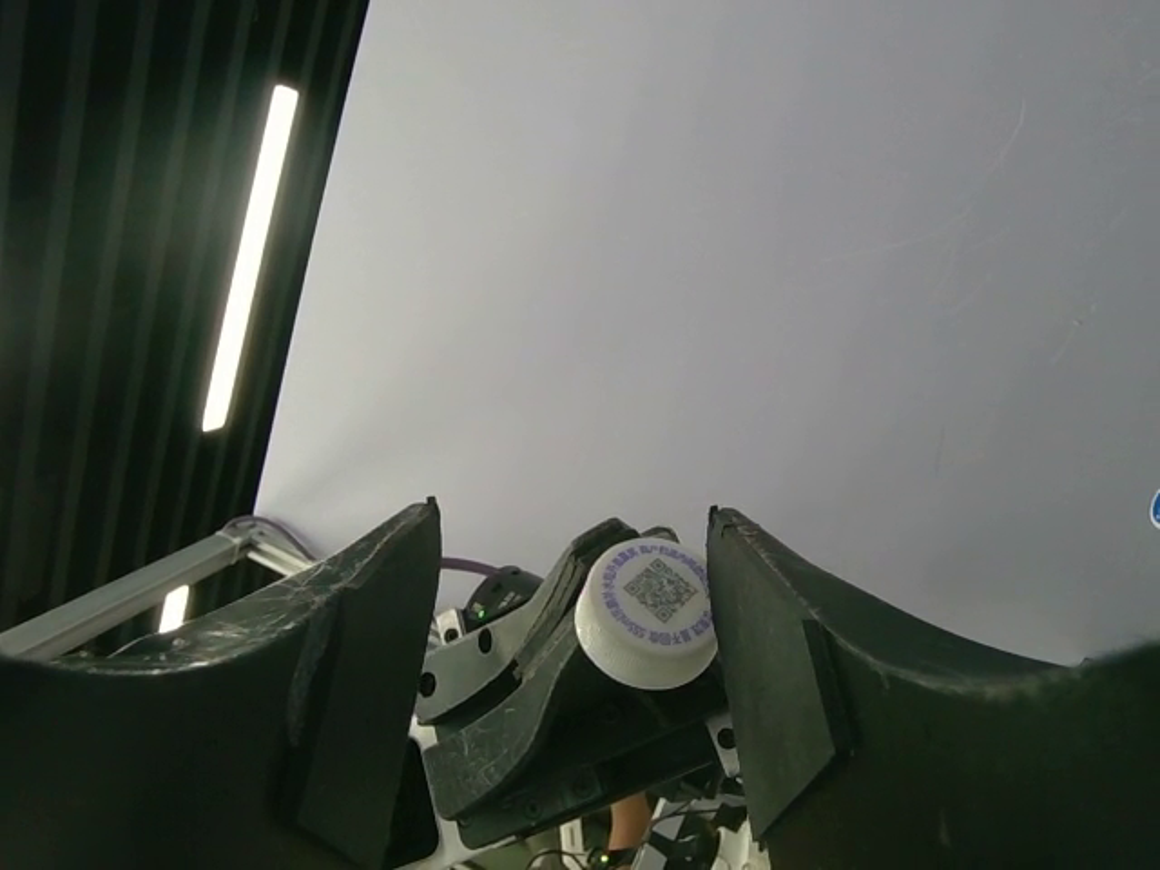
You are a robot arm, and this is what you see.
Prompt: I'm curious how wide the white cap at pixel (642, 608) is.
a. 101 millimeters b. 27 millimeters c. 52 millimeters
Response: b

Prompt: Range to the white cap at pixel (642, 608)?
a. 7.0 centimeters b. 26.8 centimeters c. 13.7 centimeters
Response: c

